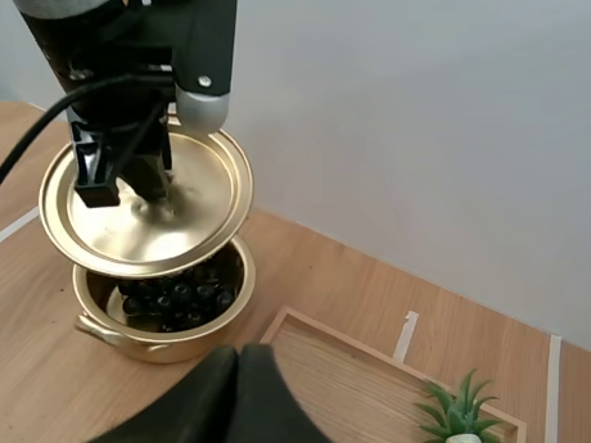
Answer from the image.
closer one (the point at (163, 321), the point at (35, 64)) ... point at (163, 321)
